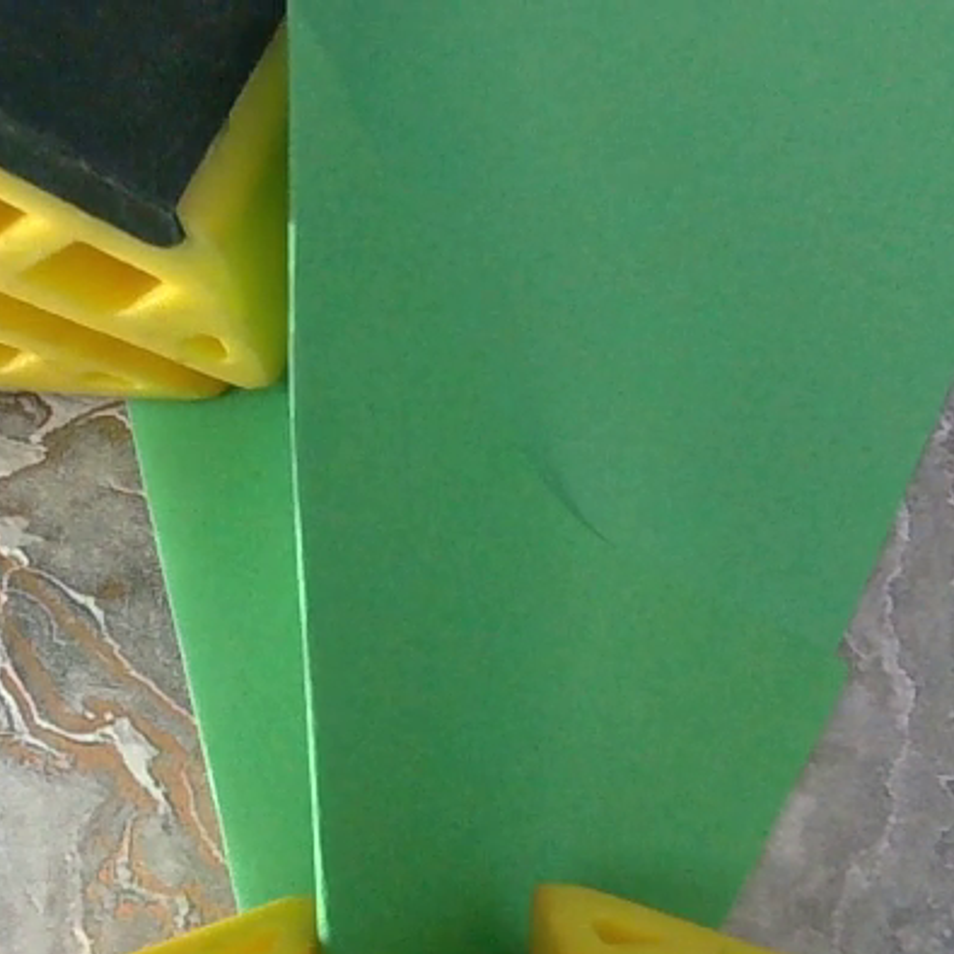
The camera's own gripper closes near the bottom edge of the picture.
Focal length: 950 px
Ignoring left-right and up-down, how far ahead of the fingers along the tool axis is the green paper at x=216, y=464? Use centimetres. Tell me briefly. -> 3.6 cm more.
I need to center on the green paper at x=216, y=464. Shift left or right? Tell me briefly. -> For the green paper at x=216, y=464, it's left.
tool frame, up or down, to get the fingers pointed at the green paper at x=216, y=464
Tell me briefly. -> It's up.
